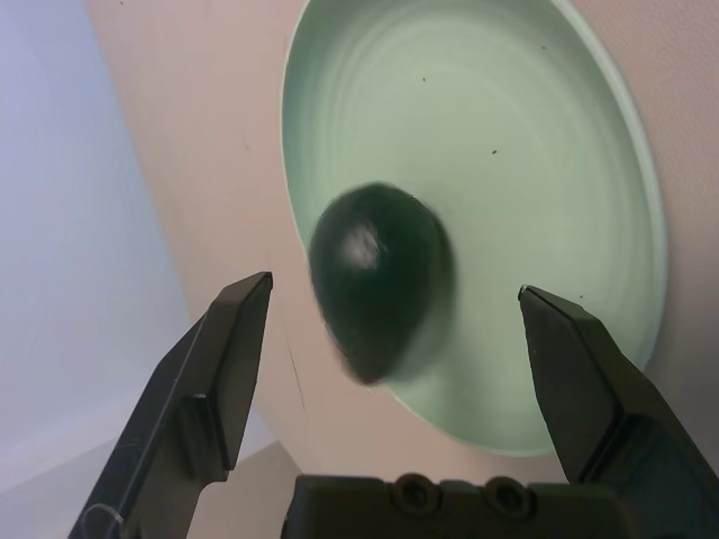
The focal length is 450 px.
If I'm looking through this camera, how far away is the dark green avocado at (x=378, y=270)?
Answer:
17.8 cm.
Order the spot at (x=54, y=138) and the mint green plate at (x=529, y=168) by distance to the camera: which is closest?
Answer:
The mint green plate at (x=529, y=168).
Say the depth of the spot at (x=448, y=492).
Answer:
6.1 cm.
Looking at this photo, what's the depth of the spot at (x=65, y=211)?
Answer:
64.4 cm.
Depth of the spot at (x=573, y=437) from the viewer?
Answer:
9.5 cm.
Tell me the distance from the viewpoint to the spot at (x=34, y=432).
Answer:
71.5 cm.
